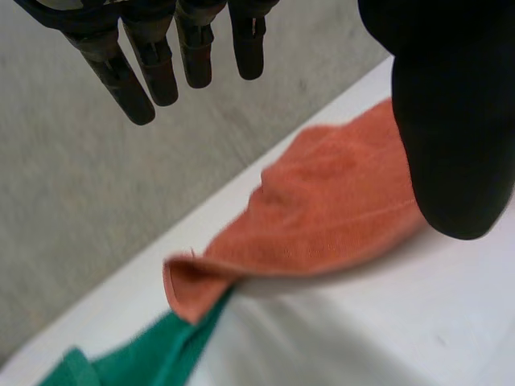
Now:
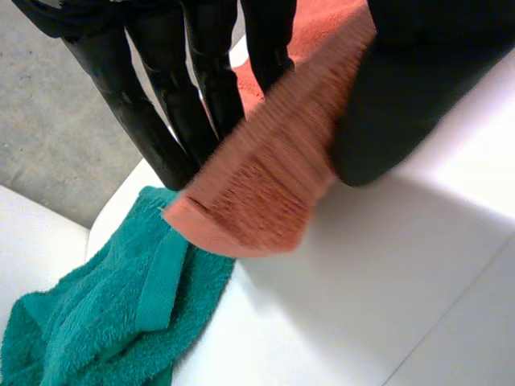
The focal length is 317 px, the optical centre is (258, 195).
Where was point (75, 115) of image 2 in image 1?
[27, 246]
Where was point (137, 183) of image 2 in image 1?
[68, 326]
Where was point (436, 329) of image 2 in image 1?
out of view
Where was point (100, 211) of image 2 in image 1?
[18, 347]
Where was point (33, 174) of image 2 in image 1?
out of view
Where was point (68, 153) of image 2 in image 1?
[5, 282]
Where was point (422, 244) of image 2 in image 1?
out of view
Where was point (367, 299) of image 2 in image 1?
out of view
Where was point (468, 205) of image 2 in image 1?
out of view
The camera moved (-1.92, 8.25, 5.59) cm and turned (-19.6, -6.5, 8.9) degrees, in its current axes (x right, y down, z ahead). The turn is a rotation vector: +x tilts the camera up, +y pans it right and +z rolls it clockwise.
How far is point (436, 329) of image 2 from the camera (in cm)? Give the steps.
Same point in image 1: out of view, so can't triangulate
Estimated depth ≈ 11.2 cm
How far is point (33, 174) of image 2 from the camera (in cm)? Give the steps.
Same point in image 1: out of view, so can't triangulate
Estimated depth ≈ 52.1 cm
